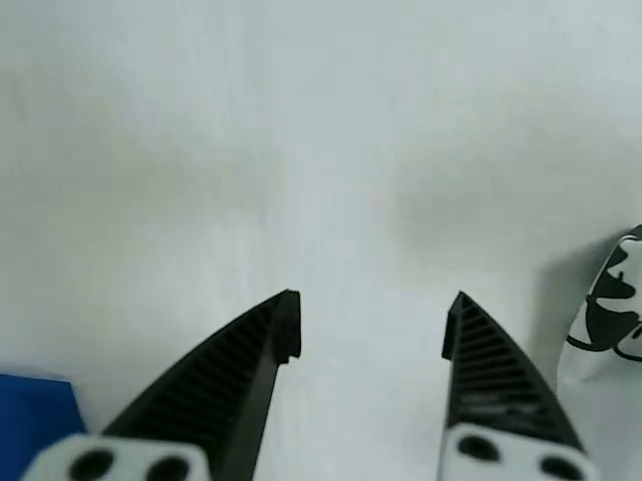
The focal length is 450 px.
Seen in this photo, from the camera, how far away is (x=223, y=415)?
87 mm

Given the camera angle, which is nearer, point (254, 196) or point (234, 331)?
point (234, 331)

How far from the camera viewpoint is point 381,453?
227 millimetres

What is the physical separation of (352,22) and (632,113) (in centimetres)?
12.8

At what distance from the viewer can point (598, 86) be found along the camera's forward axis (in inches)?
7.74

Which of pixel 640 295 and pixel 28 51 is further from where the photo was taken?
pixel 28 51

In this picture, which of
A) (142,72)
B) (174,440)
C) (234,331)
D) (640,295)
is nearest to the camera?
(174,440)

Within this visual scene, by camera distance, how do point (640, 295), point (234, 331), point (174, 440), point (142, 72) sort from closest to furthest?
point (174, 440)
point (234, 331)
point (640, 295)
point (142, 72)

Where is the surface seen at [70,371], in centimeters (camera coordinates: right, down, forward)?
(-12.9, 6.8, 23.6)

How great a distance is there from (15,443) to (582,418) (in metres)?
0.28

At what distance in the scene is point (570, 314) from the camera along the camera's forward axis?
210mm

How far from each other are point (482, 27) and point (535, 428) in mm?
175

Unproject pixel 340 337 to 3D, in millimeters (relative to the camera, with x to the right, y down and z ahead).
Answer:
(10, 47, 221)

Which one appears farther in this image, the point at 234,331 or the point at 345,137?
the point at 345,137

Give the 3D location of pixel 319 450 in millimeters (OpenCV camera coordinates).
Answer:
(-1, 106, 230)

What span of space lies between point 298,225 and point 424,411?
0.11 meters

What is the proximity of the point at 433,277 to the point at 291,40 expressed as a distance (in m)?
0.13

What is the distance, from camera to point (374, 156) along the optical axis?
0.684 ft

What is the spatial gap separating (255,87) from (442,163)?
0.09 metres

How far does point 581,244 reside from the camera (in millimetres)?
206

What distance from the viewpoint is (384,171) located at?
0.686ft

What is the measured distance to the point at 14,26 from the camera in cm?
21.5

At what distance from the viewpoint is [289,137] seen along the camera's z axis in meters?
0.21
